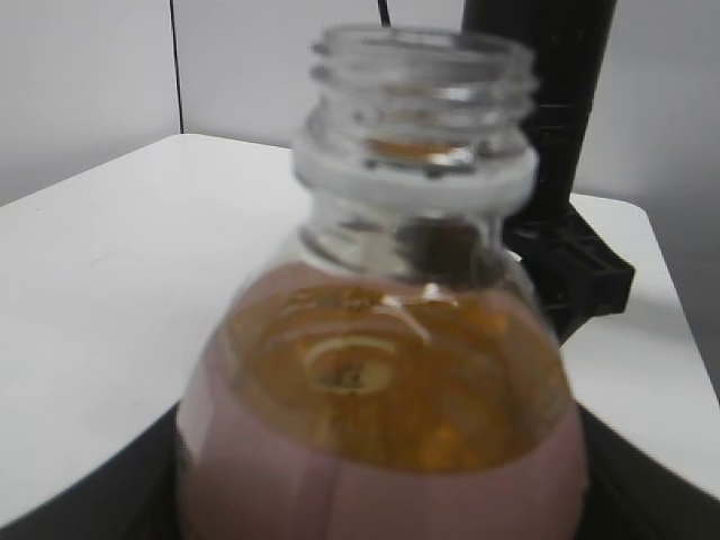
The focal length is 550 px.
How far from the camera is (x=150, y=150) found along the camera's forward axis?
0.67m

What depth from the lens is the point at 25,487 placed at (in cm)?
24.6

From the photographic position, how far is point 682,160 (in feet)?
1.94

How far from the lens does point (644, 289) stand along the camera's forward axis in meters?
0.44

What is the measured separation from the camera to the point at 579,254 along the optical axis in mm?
245

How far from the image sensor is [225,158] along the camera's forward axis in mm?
662

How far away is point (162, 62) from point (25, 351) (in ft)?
1.58

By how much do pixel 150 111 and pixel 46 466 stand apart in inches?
21.29

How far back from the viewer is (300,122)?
0.70 m

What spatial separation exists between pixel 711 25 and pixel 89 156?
0.67m

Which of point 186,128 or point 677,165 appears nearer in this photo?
point 677,165

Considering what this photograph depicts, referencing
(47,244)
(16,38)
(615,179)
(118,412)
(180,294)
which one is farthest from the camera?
(615,179)

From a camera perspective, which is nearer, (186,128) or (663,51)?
(663,51)

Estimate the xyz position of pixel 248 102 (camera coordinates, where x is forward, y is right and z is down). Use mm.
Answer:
(714, -144, -191)

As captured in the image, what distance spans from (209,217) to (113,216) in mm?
84

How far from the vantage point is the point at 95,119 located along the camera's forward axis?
0.64 meters

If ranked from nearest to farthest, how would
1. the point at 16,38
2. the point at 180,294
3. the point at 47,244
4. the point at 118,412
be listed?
the point at 118,412 → the point at 180,294 → the point at 47,244 → the point at 16,38

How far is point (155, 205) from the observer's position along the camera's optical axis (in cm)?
52.8

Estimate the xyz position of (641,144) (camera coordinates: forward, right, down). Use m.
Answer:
(0.597, 0.301, -0.114)

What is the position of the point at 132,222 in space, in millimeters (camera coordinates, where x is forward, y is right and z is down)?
(491, -201, -26)

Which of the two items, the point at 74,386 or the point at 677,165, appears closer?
the point at 74,386

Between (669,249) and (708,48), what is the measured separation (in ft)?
0.70

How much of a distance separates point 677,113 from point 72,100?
0.64 meters
